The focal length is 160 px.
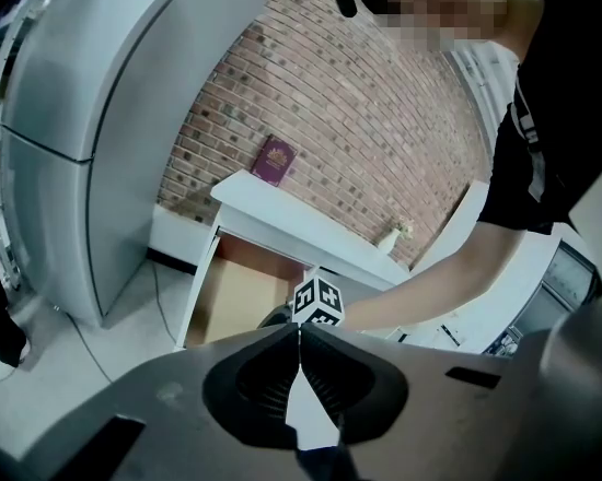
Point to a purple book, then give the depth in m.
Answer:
(275, 161), 0.775 m

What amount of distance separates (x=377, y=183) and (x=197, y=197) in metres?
1.098

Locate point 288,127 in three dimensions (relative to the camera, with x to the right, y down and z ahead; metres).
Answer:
(-0.061, -0.577, 0.749)

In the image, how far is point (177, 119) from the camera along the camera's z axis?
49.4cm

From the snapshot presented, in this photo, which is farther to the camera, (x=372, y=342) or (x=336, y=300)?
(x=336, y=300)

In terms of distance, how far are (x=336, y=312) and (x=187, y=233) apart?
3.028ft

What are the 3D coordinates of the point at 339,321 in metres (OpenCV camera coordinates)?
(0.063, 0.132, 0.249)

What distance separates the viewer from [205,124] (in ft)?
2.086

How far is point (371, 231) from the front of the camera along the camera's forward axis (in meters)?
1.211

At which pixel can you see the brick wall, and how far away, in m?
[359, 106], 0.764 m

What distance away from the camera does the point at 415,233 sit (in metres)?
1.358

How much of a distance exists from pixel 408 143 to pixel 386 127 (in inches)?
8.79

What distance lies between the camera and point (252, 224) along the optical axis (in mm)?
370

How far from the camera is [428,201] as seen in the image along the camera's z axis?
4.006 ft

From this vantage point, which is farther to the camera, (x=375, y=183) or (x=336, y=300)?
(x=375, y=183)

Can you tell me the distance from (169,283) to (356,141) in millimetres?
1357

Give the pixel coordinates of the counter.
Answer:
(304, 231)

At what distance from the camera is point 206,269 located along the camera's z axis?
1.114 feet

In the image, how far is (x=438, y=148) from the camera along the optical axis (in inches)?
39.25

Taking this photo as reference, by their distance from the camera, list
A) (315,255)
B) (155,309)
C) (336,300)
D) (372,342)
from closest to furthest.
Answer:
(372,342) < (336,300) < (315,255) < (155,309)
